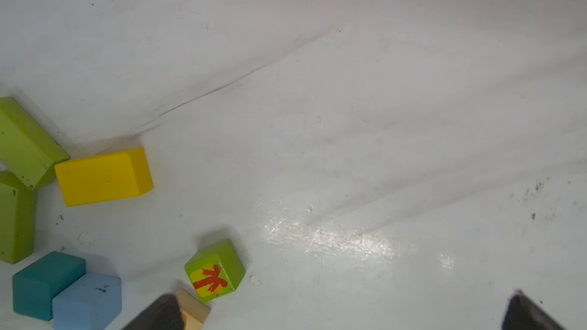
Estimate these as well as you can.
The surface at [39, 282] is 1 in above the table.
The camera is 9 in above the table.
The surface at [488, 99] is 0 in above the table.
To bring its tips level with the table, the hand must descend 5 in.
